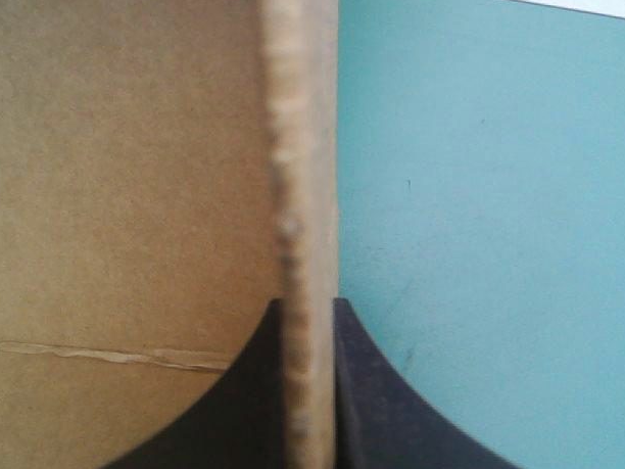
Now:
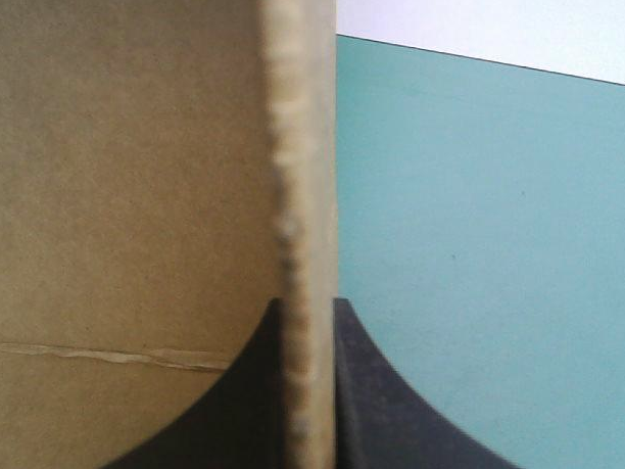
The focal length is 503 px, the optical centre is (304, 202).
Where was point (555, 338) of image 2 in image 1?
[504, 255]
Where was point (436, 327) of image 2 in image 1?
[393, 245]
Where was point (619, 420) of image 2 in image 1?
[559, 330]
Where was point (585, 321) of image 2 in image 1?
[536, 240]
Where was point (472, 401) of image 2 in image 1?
[420, 310]
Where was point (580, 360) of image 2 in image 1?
[527, 275]
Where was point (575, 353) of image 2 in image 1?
[522, 269]
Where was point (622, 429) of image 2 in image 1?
[561, 338]
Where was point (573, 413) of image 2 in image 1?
[515, 322]
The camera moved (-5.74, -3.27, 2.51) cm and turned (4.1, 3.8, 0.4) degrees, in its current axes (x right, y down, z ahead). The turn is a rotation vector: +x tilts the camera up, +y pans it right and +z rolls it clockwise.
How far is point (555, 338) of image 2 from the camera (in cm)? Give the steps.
Match in image 1: (504, 255)
Lens distortion: small
With the camera's turn undone = (504, 255) rotated by (-4.1, -3.8, -0.4) degrees = (469, 289)
Disparity in x = 469 - 555 = -86 px
Pixels from centre = 469 - 304 = 165 px
Depth = (focal length * move right - pixels from centre * move ahead) / disparity = (503 * (-5.74) - 165 * 2.51) / (-86) = (-2887.22 - 414.15) / (-86) = -3301.37 / (-86) = 38.4 cm
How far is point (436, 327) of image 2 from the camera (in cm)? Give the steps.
Match in image 1: (393, 245)
Lens distortion: small
With the camera's turn undone = (393, 245) rotated by (-4.1, -3.8, -0.4) degrees = (360, 280)
Disparity in x = 360 - 436 = -76 px
Pixels from centre = 360 - 304 = 56 px
Depth = (focal length * move right - pixels from centre * move ahead) / disparity = (503 * (-5.74) - 56 * 2.51) / (-76) = (-2887.22 - 140.56) / (-76) = -3027.78 / (-76) = 39.8 cm
